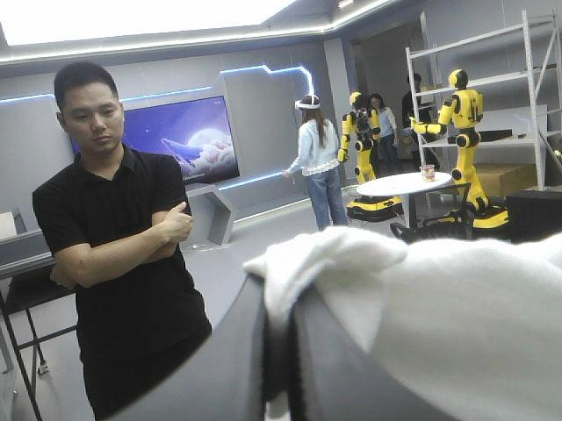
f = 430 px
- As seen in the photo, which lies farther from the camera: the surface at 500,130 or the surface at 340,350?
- the surface at 500,130
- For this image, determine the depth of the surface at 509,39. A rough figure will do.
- It's about 13 ft away.
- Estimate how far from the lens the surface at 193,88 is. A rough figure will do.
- Depth: 16 ft.
